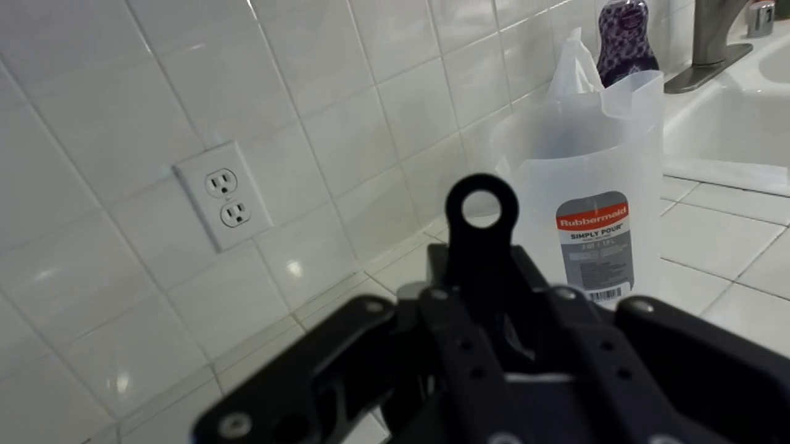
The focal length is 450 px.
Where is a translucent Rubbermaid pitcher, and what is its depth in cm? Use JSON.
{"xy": [558, 136], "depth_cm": 42.0}
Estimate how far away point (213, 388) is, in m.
0.525
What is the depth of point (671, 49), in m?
0.942
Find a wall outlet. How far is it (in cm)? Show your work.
Pixel: (212, 173)
Endpoints: (203, 152), (247, 238)
Apparent span = √((247 - 203)² + (238 - 152)²) = 97 px
Actual span ≈ 11.1 cm
Depth = focal length × actual span / apparent span = 450 × 11.1 / 97 = 51.5 cm
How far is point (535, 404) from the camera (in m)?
0.088
